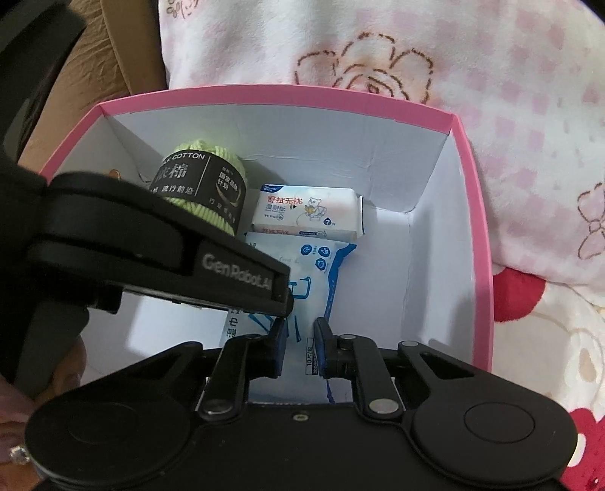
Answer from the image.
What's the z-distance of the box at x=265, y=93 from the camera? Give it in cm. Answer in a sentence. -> Seen from the camera, the box at x=265, y=93 lies at a depth of 15.2 cm.
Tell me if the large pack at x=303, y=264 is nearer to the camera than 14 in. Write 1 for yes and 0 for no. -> 1
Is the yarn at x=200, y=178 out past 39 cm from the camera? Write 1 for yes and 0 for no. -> 0
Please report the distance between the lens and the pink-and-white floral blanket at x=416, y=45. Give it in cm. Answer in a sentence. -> The camera sees the pink-and-white floral blanket at x=416, y=45 at a depth of 12.7 cm.
